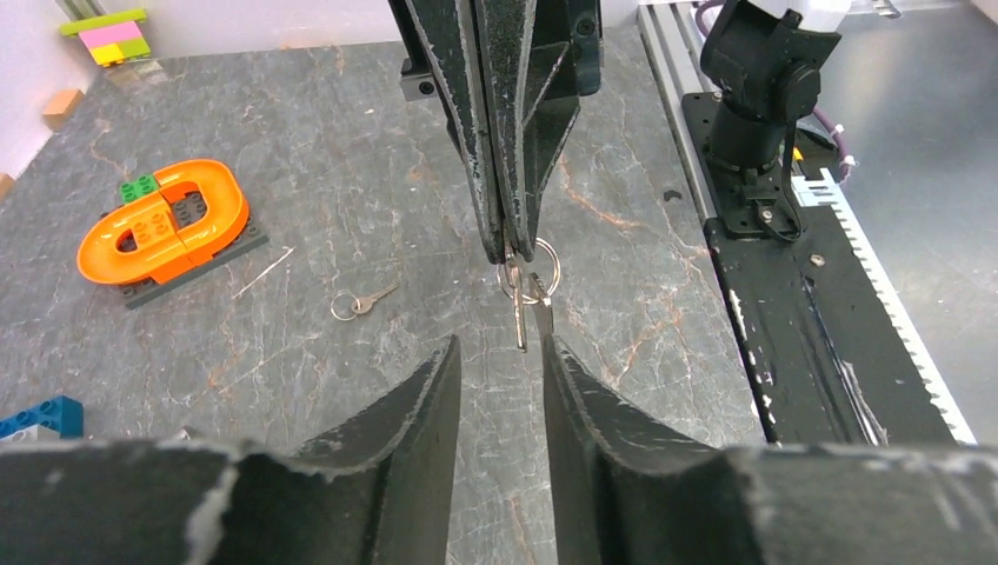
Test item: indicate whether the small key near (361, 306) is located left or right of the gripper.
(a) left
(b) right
(a) left

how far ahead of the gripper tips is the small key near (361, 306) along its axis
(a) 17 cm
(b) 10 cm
(a) 17 cm

